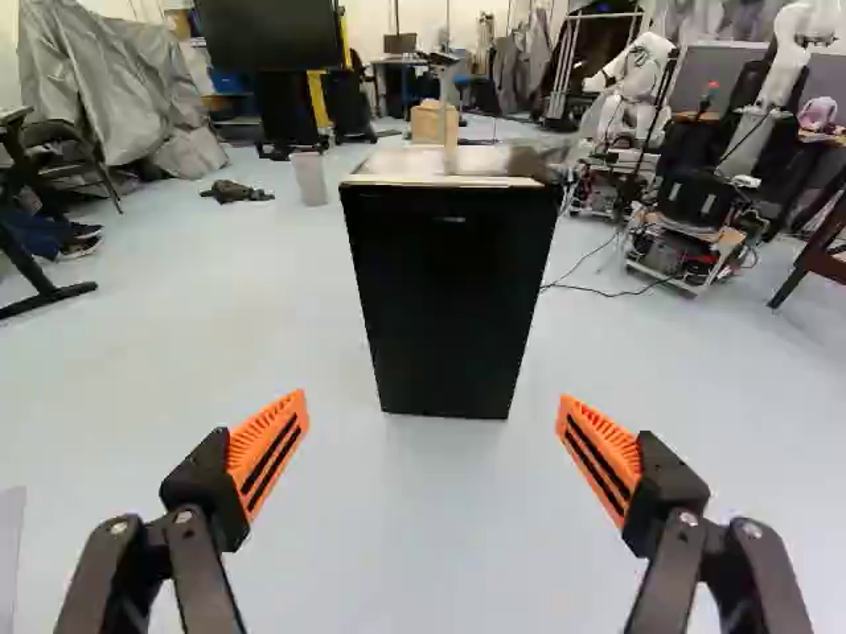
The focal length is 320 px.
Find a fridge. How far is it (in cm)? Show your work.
Pixel: (456, 330)
Edges: (355, 279), (540, 282)
Size in pixels = √((540 - 355)² + (282 - 279)²) = 185 px
Physical size ≈ 45.3 cm
Depth = focal length × physical size / size in pixels = 320 × 45.3 / 185 = 78.4 cm
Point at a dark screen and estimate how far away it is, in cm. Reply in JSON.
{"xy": [263, 33], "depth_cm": 321.1}
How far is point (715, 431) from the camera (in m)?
1.100
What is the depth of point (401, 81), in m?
6.090
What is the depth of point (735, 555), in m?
0.095
